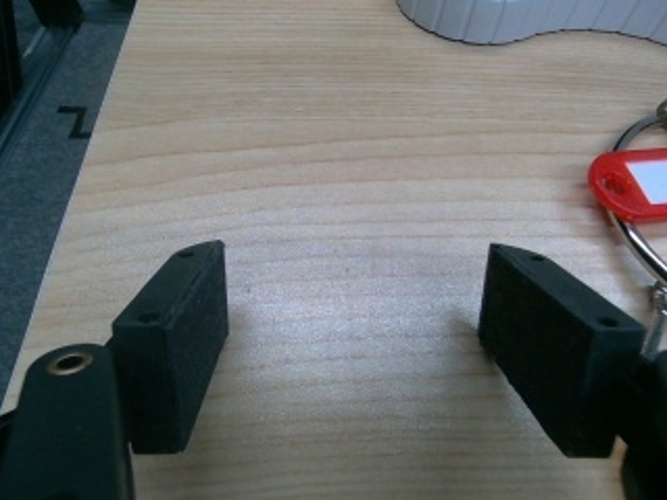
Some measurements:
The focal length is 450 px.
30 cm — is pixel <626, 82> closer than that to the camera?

Yes.

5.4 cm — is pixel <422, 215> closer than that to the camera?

No.

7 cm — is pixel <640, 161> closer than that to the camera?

No.

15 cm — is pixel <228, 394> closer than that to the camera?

Yes.

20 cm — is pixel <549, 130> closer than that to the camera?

Yes.

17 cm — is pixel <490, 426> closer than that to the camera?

Yes.

